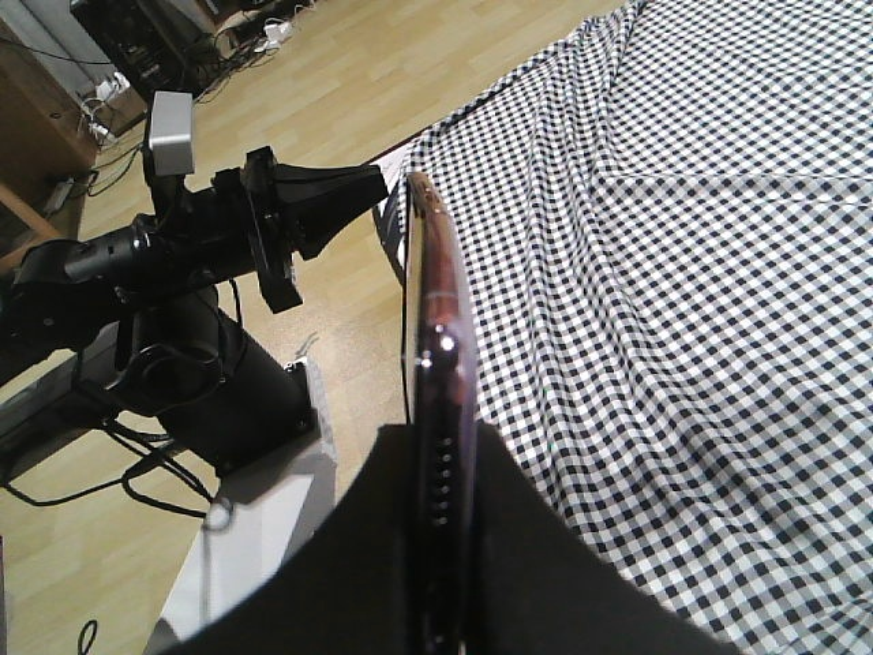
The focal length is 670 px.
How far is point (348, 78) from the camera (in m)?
2.86
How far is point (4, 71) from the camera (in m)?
3.05
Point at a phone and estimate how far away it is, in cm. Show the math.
Pixel: (438, 319)
Endpoints: (407, 414), (474, 412)
Apparent span = sqrt((474 - 407)**2 + (414 - 412)**2) = 67 px
True span ~ 1.0 cm
Distance from the camera = focal length * true span / apparent span = 670 * 1.0 / 67 = 10.0 cm
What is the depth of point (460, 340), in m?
0.10
